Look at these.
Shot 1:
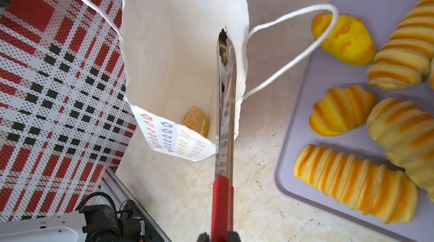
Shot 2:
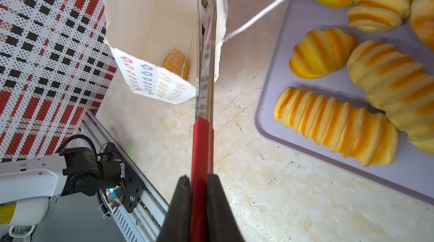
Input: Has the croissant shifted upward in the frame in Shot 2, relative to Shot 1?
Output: yes
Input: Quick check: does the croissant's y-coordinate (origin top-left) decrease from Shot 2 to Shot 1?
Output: no
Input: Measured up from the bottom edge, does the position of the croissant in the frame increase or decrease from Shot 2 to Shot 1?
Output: decrease
